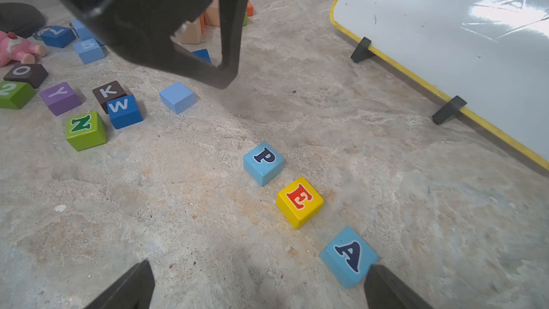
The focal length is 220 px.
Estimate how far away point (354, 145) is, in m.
0.252
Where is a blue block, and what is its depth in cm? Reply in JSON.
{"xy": [264, 163], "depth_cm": 21.2}
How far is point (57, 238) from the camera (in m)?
0.187
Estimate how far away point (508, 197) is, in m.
0.219
